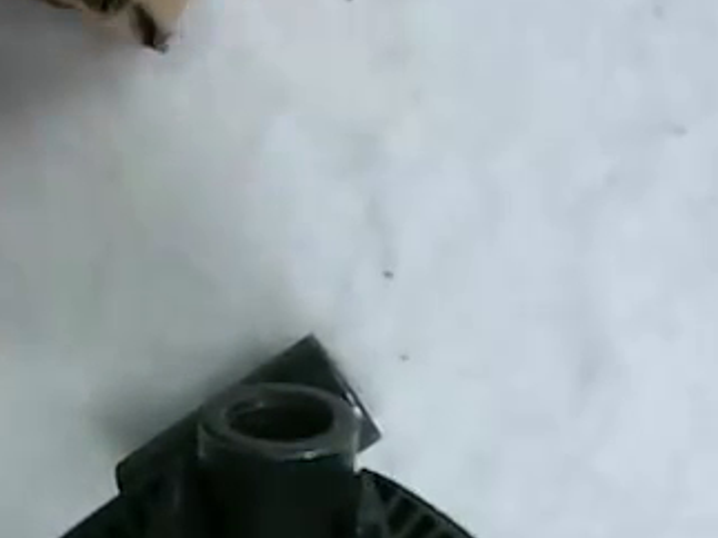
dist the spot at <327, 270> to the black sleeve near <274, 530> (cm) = 4.3
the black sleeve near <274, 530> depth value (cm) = 11.7
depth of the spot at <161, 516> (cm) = 11.6
